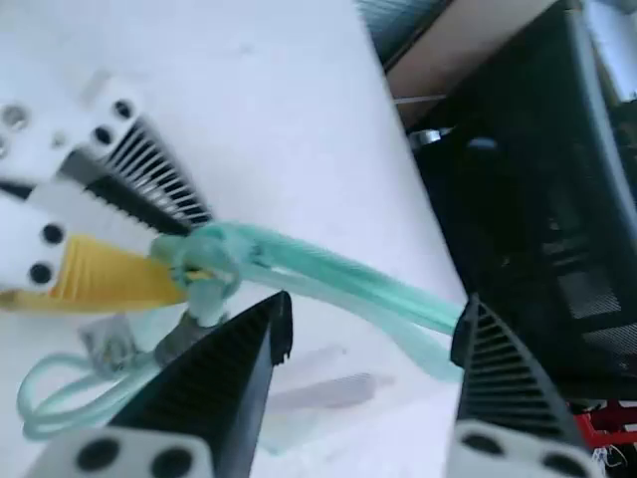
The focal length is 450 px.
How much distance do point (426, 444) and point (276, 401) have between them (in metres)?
0.17

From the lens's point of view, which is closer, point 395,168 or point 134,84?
point 134,84

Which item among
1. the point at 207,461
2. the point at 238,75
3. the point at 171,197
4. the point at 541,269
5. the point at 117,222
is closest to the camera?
the point at 207,461

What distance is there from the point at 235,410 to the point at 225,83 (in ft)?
1.30

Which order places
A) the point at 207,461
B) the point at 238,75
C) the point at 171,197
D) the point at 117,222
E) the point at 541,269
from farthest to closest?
1. the point at 541,269
2. the point at 238,75
3. the point at 117,222
4. the point at 171,197
5. the point at 207,461

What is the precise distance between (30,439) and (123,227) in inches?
5.77

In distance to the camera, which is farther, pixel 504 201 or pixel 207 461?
pixel 504 201

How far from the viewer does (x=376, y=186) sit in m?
0.52

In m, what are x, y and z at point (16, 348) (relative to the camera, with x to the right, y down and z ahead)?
(-0.189, 0.066, 0.272)

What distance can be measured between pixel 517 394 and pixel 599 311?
1.747ft

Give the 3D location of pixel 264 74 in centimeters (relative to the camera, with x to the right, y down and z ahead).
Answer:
(-6.6, -17.0, 46.4)

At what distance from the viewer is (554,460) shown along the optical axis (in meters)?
0.07

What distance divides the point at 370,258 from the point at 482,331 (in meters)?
0.36

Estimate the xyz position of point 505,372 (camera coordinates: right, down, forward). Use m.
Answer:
(0.038, 0.029, 0.098)

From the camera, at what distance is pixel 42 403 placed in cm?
26.8

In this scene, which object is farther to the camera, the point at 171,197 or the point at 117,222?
the point at 117,222

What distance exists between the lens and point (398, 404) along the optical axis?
430 millimetres

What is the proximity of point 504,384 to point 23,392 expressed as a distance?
28.2 cm

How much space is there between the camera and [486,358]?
10.4 cm

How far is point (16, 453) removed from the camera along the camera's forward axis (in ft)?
0.83

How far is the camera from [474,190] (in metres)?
0.65

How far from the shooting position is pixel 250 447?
0.326 feet

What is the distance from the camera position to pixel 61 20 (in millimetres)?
349
